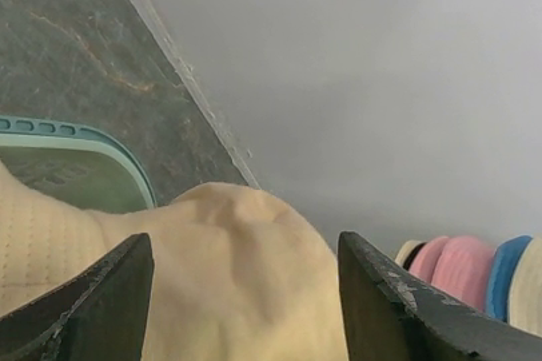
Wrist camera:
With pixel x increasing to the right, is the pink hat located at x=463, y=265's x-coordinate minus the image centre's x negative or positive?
positive
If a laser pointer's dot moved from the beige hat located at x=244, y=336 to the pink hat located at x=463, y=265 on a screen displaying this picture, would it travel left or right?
right
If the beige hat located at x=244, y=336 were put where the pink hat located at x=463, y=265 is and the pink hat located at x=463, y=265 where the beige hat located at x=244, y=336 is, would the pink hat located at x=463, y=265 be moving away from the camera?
no
